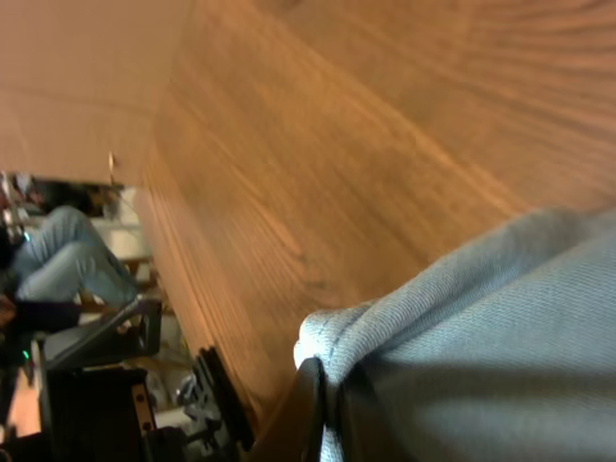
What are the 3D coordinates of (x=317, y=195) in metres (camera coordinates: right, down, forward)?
(0.010, -0.034, 0.399)

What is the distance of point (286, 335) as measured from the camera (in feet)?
1.384

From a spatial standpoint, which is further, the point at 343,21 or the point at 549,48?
the point at 343,21

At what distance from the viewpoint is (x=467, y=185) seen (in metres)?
0.280

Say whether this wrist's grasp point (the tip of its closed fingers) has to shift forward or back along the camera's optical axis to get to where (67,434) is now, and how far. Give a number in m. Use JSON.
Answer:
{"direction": "forward", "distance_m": 0.150}

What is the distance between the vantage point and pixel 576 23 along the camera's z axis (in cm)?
23.2

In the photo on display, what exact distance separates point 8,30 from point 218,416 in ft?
1.974

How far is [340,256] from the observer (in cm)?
37.0

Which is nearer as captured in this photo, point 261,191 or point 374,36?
point 374,36

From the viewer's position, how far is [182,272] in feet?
2.024

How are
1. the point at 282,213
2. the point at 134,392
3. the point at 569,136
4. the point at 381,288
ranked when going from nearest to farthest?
the point at 569,136 < the point at 134,392 < the point at 381,288 < the point at 282,213

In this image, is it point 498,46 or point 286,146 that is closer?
point 498,46

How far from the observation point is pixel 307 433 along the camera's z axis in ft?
0.201

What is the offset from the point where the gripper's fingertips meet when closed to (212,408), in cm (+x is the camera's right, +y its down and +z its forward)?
(-11.3, 16.7, 38.3)

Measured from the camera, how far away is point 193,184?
607 mm

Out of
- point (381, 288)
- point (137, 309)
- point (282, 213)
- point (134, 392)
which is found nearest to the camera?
point (137, 309)

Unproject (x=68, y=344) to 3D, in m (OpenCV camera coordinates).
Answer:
(-0.147, 0.070, 0.264)

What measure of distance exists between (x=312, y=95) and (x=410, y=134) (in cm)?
13.3

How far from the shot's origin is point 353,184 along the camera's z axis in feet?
1.192

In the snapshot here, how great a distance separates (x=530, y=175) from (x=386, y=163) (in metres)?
0.115

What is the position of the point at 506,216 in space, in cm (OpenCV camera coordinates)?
(12.6, -0.9, 25.8)

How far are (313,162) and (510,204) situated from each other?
0.199m

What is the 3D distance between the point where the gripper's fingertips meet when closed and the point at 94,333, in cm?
22.0

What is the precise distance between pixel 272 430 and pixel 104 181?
848 millimetres

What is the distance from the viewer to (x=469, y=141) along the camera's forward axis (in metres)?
0.281

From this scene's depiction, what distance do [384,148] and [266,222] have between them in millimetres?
174

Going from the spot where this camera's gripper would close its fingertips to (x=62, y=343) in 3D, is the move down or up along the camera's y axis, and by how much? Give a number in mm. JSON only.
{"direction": "down", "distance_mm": 36}
